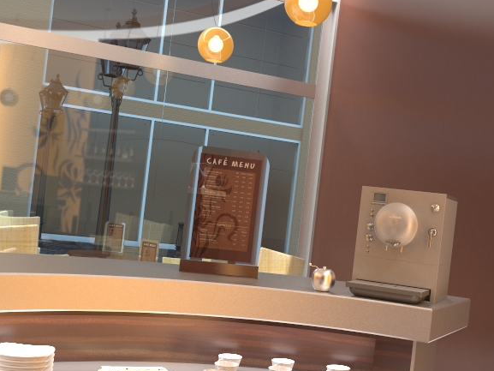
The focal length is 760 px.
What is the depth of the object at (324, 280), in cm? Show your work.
Endpoints: (323, 266), (323, 292)
Real size ≈ 7.9 cm
Size in pixels = 292 - 266 = 26 px
Distance from the camera = focal length * real size / size in pixels = 760 * 7.9 / 26 = 230.9 cm
